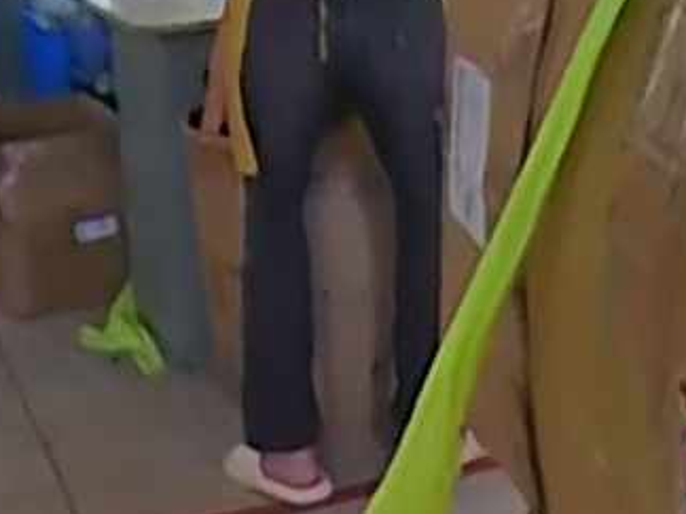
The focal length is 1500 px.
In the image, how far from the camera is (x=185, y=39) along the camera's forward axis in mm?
2905

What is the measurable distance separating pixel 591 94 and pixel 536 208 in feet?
0.222

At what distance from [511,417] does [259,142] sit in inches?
67.03

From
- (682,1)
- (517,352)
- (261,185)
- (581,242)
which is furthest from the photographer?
(261,185)

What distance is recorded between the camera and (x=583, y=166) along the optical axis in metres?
0.672

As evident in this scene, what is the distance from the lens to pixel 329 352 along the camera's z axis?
8.122ft

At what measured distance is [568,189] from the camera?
2.241ft

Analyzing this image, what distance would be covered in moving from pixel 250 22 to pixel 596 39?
5.502 feet

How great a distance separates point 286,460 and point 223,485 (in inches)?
4.45

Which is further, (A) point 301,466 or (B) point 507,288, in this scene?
(A) point 301,466

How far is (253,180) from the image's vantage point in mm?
2449

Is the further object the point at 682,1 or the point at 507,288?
the point at 507,288

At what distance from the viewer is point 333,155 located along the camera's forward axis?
2.343 metres

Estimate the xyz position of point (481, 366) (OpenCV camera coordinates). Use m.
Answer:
(0.071, 0.056, 0.768)

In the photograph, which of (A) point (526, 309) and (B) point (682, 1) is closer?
(B) point (682, 1)

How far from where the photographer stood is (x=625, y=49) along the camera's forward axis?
0.635 m

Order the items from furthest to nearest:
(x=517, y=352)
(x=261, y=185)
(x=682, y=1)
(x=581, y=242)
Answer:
(x=261, y=185) > (x=517, y=352) > (x=581, y=242) > (x=682, y=1)

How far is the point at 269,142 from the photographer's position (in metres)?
2.426

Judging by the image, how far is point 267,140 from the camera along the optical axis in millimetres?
2424

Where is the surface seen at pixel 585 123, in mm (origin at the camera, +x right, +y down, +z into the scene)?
(107, -59, 662)

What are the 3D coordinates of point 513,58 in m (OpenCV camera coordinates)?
(0.087, -0.102, 0.765)

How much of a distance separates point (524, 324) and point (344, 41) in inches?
60.84

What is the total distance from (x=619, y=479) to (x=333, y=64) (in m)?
1.682
